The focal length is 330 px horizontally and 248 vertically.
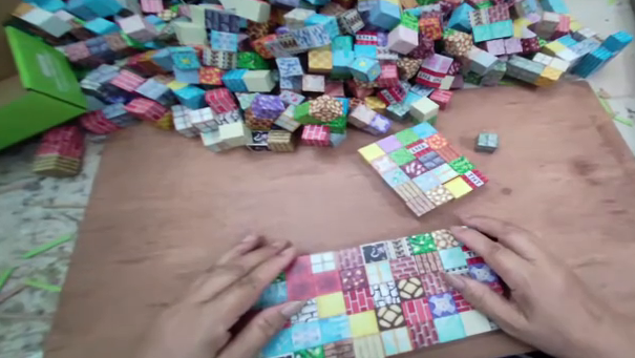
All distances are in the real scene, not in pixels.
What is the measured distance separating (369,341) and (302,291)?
67 mm

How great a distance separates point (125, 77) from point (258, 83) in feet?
0.365

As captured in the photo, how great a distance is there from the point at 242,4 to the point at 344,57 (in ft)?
0.355

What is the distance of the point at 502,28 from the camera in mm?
290

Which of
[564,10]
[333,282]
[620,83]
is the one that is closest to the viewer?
[333,282]

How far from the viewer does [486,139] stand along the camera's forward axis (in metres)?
0.297

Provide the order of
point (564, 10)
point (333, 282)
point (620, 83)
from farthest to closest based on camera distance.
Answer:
point (564, 10) → point (620, 83) → point (333, 282)

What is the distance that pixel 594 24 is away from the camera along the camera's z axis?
14.54 inches

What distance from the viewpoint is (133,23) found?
0.362m

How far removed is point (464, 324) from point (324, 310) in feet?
0.345

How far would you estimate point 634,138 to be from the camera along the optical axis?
0.954 ft

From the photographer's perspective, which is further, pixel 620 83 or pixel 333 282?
pixel 620 83

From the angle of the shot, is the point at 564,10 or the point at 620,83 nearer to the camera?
the point at 620,83

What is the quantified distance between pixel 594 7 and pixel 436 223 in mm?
502

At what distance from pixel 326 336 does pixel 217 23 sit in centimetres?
34.5

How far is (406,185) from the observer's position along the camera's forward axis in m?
0.294

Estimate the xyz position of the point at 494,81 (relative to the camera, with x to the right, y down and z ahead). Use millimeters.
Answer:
(199, -147, 334)

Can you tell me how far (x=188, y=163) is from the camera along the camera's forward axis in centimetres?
36.6

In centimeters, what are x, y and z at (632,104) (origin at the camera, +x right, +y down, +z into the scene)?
(37.0, -11.6, 30.6)

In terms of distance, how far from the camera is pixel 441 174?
0.952 ft

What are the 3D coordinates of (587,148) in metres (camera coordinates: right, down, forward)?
(0.285, -0.041, 0.293)

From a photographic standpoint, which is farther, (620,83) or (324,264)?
(620,83)

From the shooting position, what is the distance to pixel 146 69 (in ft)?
1.252
